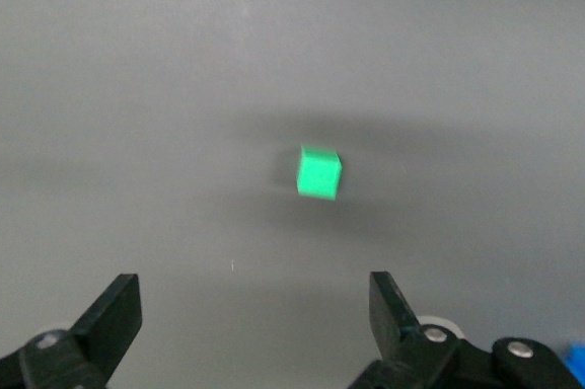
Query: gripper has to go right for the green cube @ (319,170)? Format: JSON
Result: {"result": true}
